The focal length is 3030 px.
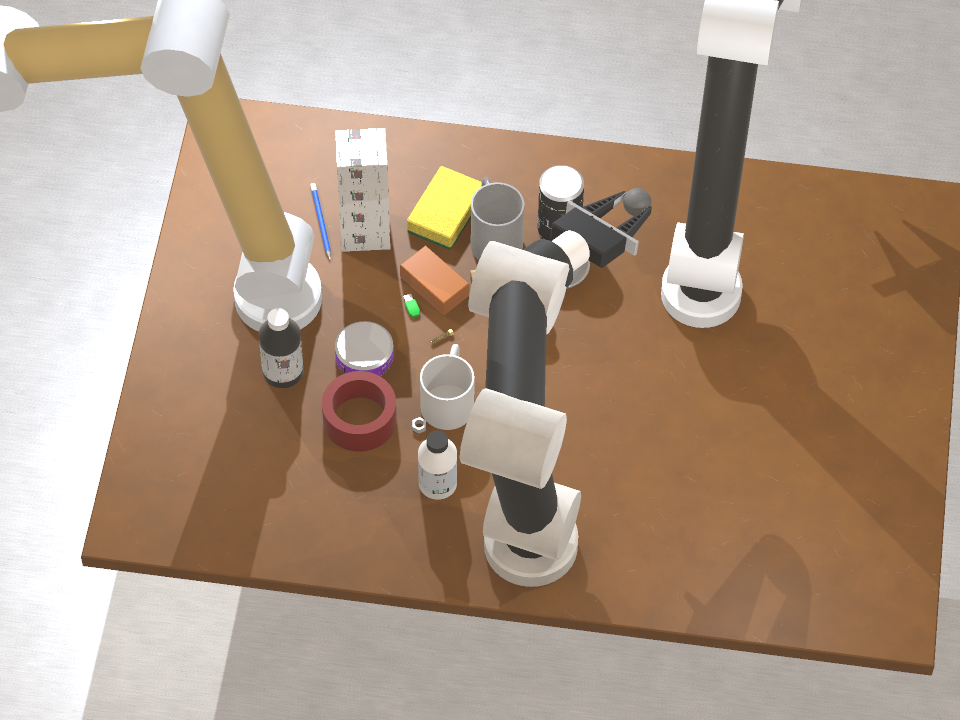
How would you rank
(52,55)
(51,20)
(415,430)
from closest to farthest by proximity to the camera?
1. (52,55)
2. (415,430)
3. (51,20)

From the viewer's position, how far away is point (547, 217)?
4480mm

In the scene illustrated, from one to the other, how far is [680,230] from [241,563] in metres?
0.794

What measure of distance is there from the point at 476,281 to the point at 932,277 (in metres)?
0.826

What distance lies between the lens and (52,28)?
4.051 m

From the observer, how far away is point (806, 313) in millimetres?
4472

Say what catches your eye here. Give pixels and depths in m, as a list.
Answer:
- mug (447, 390): 4.392 m

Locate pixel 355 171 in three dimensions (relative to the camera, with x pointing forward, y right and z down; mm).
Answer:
(4360, -179, -271)

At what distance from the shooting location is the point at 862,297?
4.488 metres

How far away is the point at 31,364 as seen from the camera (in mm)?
5160

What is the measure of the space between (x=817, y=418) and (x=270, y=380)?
79.3 centimetres

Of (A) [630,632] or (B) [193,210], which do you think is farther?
(B) [193,210]

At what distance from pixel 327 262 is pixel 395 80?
1044 millimetres

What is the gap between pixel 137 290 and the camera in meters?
5.243

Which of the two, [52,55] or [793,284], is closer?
[52,55]

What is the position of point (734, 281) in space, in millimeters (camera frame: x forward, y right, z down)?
(4366, 367, -113)

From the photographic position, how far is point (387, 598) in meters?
4.220

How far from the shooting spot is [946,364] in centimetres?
442.5
